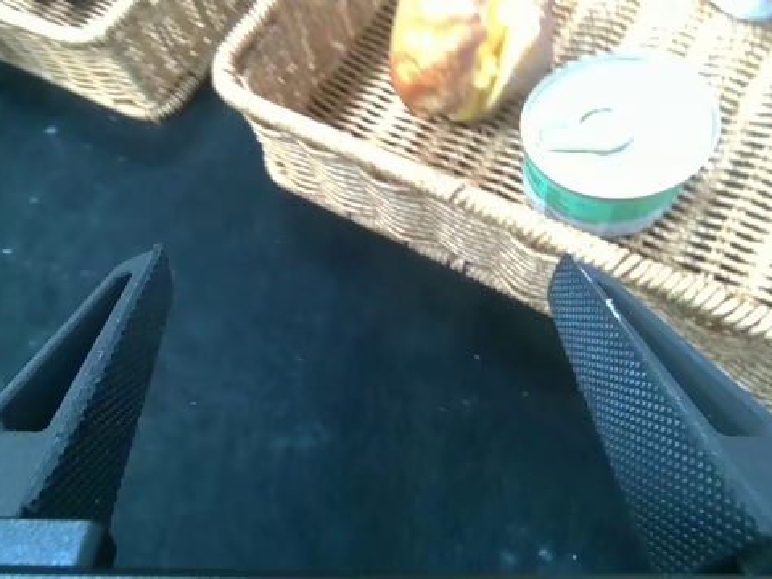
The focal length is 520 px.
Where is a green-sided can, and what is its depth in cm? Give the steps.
Position in the image: (620, 114)
Edge pixels: (620, 53), (620, 235)
Size in pixels = 235 - 53 = 182 px
Physical size: about 7.1 cm
Distance = focal length * physical size / size in pixels = 520 * 7.1 / 182 = 20.3 cm
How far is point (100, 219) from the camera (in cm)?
31.3
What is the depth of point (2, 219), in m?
0.337
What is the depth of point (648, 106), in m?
0.194
